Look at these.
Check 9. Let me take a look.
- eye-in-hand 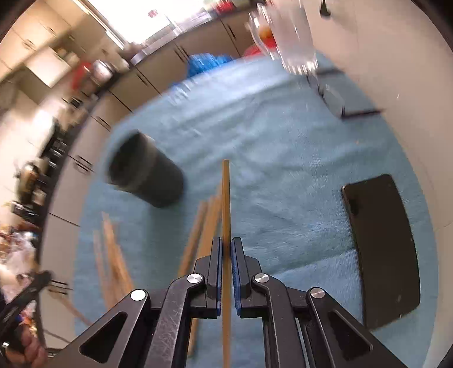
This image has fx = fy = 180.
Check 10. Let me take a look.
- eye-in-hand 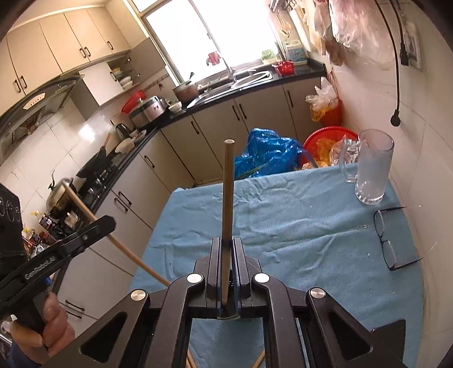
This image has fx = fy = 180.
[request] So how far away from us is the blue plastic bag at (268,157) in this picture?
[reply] I'd estimate 71.2 cm.
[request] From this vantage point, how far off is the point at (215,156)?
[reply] 161.2 cm.
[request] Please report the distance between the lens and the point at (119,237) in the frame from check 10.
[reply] Close to 96.7 cm.
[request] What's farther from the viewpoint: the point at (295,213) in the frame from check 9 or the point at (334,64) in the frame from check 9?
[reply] I'd go with the point at (334,64) in the frame from check 9.
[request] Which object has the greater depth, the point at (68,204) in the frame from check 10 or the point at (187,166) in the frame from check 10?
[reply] the point at (187,166) in the frame from check 10
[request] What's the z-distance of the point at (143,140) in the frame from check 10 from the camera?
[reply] Estimated at 130.7 cm.
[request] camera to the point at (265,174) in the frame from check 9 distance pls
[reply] 22.7 cm, roughly.
